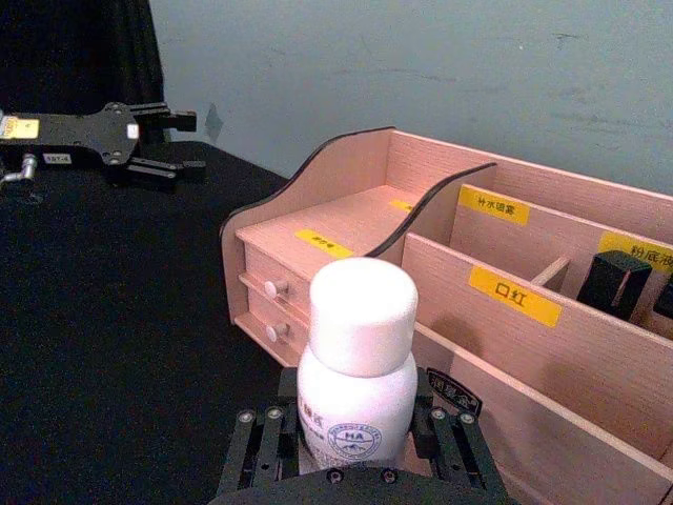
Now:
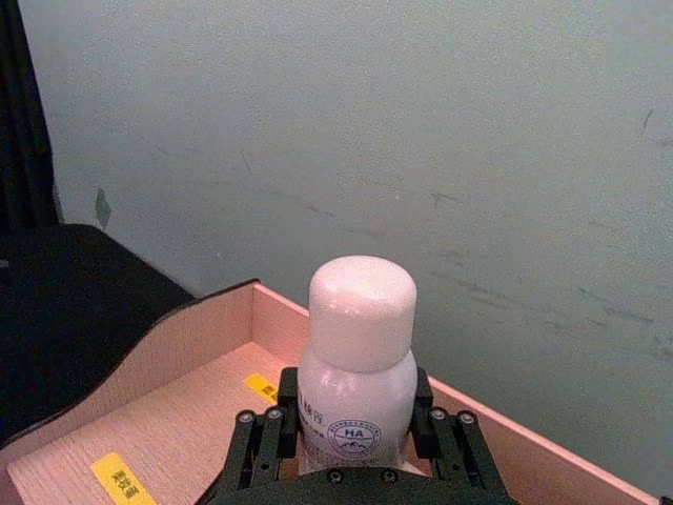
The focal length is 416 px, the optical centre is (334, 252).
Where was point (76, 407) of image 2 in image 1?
[274, 198]
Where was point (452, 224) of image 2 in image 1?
[576, 62]
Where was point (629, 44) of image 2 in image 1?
out of view
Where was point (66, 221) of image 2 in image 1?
[174, 143]
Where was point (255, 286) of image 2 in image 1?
[392, 131]
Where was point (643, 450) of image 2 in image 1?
out of view
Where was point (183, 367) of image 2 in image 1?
[339, 190]
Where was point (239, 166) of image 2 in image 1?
[359, 51]
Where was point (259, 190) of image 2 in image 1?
[379, 70]
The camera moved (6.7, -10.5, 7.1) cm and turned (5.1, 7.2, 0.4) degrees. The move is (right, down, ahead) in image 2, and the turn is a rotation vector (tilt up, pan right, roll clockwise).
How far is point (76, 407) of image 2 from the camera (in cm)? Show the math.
Same point in image 1: (274, 198)
Lens distortion: small
Corrected for the turn = (274, 198) rotated by (-5.1, -7.2, -0.4) degrees = (220, 235)
Disparity in y = 235 - 407 = -172 px
Pixels from centre = 235 - 252 = -17 px
Depth = (focal length * move down - pixels from centre * move ahead) / disparity = (416 * (-10.5) - (-17) * 7.1) / (-172) = (-4368 - (-120.7)) / (-172) = -4247.3 / (-172) = 24.7 cm
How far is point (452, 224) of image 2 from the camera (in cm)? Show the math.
Same point in image 1: (576, 62)
Lens distortion: small
Corrected for the turn = (576, 62) rotated by (-5.1, -7.2, -0.4) degrees = (503, 114)
Disparity in y = 114 - 224 = -110 px
Pixels from centre = 114 - 252 = -138 px
Depth = (focal length * move down - pixels from centre * move ahead) / disparity = (416 * (-10.5) - (-138) * 7.1) / (-110) = (-4368 - (-979.8)) / (-110) = -3388.2 / (-110) = 30.8 cm
